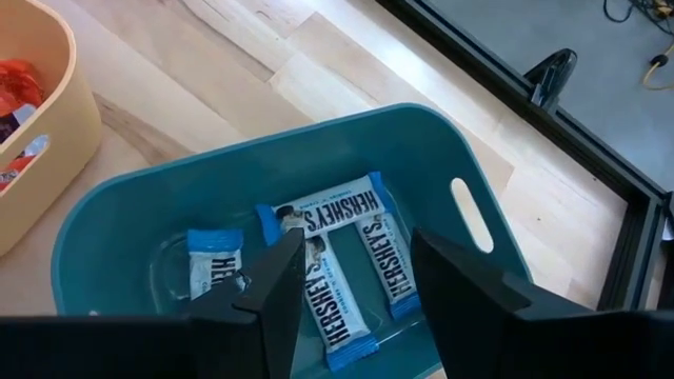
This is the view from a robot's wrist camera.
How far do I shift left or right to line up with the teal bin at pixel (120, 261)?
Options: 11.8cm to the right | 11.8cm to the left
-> 11.8cm to the left
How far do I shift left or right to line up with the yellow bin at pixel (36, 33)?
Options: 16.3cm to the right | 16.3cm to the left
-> 16.3cm to the left
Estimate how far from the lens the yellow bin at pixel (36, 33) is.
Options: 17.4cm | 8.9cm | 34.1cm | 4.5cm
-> 17.4cm
